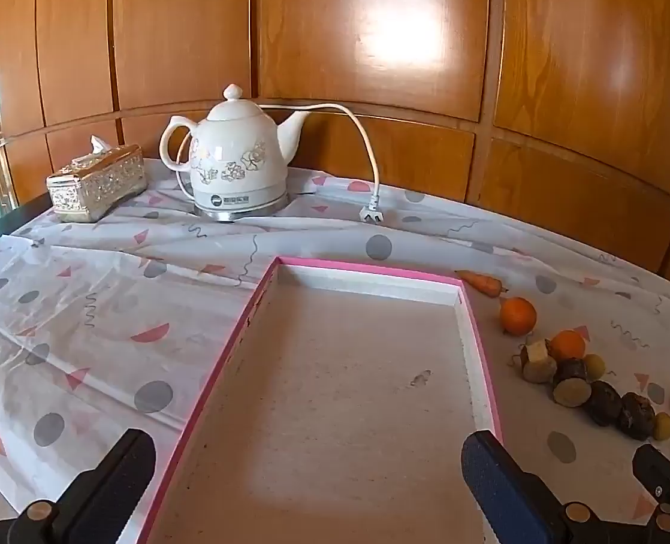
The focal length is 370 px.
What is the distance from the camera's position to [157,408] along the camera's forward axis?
0.232 m

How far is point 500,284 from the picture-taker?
0.390 m

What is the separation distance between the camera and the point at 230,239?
1.442 ft

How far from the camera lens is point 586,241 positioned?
0.511 metres

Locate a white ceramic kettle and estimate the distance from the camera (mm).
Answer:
[236, 164], 485 mm

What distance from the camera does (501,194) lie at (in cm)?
54.1

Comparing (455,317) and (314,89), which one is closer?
(455,317)

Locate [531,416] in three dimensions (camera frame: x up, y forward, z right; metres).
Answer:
(-0.110, 0.251, 0.161)

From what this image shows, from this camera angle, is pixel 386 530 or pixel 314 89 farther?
pixel 314 89

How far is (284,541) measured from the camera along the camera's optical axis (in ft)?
0.521

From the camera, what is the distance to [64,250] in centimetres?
45.0

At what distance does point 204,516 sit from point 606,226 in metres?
0.654

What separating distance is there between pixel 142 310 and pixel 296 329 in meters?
0.163

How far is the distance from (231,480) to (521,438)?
210mm

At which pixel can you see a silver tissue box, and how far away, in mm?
(95, 185), 531 mm

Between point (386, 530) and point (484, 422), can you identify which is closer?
point (386, 530)

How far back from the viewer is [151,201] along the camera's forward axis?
1.970 feet

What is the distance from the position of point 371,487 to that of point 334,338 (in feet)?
0.451

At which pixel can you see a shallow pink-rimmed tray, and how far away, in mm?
(482, 362), 256 mm

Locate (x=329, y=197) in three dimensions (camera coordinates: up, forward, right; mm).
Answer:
(124, 601, -8)
